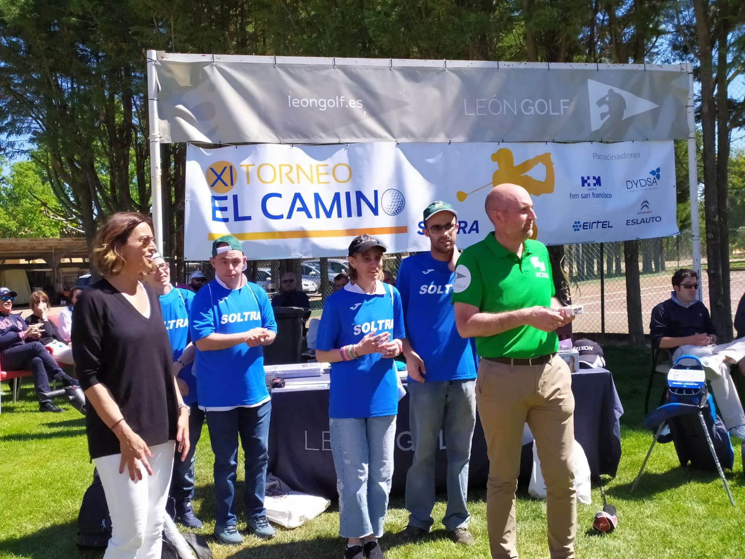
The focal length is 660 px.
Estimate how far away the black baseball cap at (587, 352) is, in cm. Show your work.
Edge pixels: (573, 347), (601, 348)
Actual span ≈ 22.1 cm
Span in the image = sqrt((601 - 573)^2 + (348 - 347)^2) = 28 px
Distance = focal length * actual span / span in the image = 660 * 22.1 / 28 = 520.9 cm
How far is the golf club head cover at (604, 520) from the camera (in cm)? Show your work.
Edge pixels: (606, 504), (606, 532)
Actual span ≈ 16.6 cm
Span in the image = 532 - 504 = 28 px
Distance = focal length * actual span / span in the image = 660 * 16.6 / 28 = 391.3 cm
